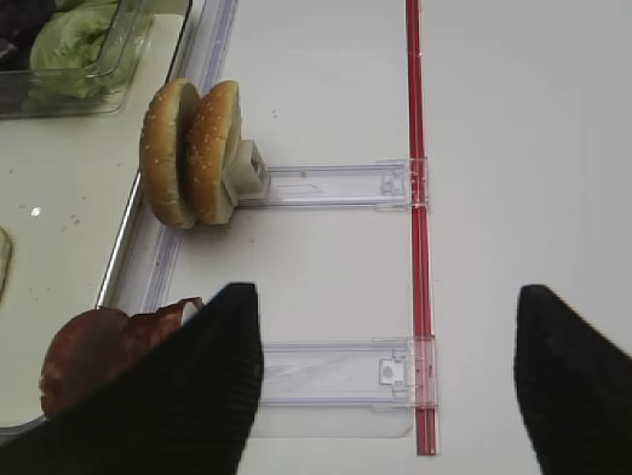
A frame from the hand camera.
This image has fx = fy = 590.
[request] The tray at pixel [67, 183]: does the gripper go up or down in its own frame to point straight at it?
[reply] down
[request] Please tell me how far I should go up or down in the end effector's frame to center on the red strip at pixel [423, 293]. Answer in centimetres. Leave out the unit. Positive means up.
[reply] -13.1
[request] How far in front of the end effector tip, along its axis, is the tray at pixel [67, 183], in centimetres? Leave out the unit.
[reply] 28.7
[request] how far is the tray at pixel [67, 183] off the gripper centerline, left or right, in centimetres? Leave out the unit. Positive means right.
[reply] -22.4
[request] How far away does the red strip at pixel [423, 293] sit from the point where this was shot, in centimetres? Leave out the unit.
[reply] 36.1
